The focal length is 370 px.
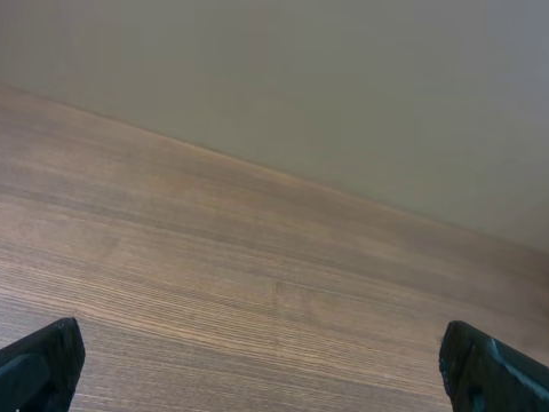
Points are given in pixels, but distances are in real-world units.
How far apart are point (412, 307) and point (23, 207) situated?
427 millimetres

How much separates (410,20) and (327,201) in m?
0.287

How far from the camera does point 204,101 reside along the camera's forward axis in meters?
0.573

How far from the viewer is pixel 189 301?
0.325m

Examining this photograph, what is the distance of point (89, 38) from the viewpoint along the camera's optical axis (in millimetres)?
523

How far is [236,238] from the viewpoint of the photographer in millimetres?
429

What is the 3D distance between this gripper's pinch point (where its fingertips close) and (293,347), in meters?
0.245

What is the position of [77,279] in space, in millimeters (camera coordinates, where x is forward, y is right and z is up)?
(302, -163, -61)

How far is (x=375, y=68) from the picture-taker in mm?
556

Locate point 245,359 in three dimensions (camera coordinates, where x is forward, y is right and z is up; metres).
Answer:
(0.295, -0.023, -0.123)

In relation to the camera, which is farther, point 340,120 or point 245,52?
point 340,120

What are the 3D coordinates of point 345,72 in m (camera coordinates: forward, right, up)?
(0.558, 0.107, 0.200)

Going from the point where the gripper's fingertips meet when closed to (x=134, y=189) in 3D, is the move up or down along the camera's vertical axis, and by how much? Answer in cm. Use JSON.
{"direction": "up", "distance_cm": 5.4}

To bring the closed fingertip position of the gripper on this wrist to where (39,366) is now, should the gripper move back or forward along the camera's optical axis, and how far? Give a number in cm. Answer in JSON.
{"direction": "back", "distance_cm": 1.9}

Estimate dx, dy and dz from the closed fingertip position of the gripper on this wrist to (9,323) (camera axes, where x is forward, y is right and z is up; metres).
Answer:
(0.157, -0.182, -0.048)

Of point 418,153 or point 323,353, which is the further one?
point 418,153

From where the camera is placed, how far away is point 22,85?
0.552 metres

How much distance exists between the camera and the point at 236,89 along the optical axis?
0.565 m

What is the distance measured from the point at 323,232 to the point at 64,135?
0.371 metres

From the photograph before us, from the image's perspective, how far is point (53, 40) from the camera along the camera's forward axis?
523mm

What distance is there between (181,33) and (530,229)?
2.353 feet

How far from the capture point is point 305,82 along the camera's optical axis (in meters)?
0.564

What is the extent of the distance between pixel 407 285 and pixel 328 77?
32.0 centimetres

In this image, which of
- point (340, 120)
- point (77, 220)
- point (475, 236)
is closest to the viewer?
point (77, 220)

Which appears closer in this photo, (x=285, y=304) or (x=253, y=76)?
(x=285, y=304)

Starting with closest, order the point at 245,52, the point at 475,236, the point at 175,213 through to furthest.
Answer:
the point at 175,213
the point at 245,52
the point at 475,236

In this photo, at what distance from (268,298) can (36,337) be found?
11.64 inches
